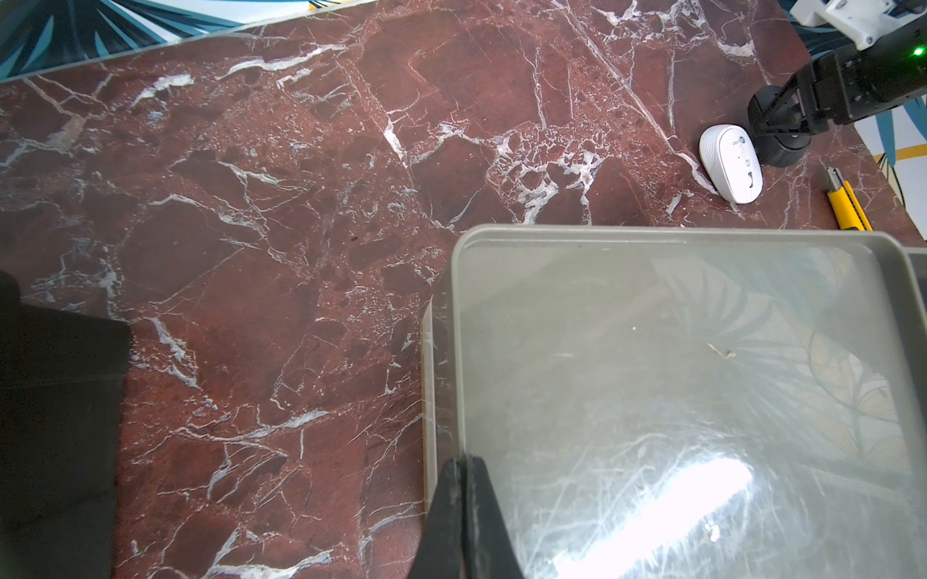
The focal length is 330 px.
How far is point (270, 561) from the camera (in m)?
0.257
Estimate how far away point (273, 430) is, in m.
0.275
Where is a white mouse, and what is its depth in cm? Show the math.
Pixel: (725, 147)
Edge pixels: (717, 125), (745, 203)
Apparent size = √((745 − 717)² + (203 − 125)²) = 83 px
Real size ≈ 9.6 cm
Depth = focal length × real size / apparent size = 330 × 9.6 / 83 = 38.2 cm
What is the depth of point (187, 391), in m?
0.269
